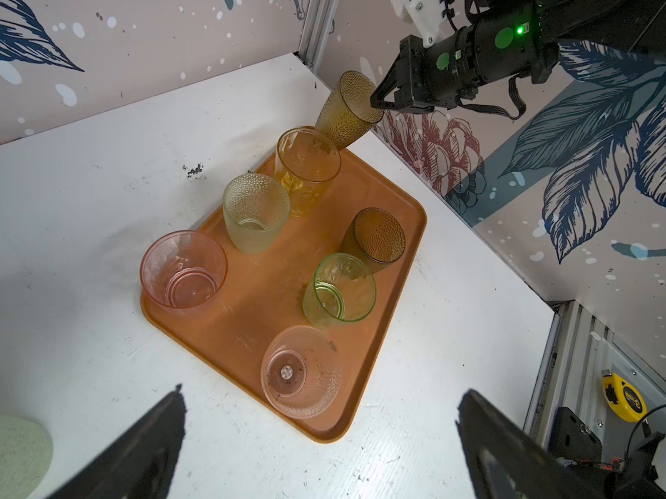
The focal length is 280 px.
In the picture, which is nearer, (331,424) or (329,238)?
(331,424)

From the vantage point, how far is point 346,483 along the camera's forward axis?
30.4cm

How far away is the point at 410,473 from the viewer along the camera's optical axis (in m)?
0.331

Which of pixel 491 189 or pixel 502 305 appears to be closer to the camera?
pixel 502 305

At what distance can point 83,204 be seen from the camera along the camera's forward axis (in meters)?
0.320

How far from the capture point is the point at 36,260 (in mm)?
282

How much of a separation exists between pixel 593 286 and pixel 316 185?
543 millimetres

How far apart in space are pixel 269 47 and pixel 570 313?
754 millimetres

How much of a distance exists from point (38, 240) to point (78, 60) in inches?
8.53

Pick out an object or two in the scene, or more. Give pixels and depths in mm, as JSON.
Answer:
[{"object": "dimpled amber translucent tumbler", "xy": [344, 117], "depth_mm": 373}]

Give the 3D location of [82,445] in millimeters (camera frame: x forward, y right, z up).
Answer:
(242, -222, -162)

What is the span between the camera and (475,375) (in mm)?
416

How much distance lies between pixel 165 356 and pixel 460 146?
1.848ft

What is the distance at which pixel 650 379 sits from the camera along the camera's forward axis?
21.30 inches

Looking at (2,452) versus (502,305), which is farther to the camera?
(502,305)

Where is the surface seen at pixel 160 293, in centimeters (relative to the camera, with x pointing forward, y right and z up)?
(28.5, -18.0, -4.2)

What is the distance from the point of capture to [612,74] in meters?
0.362

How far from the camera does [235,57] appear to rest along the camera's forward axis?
0.504 meters
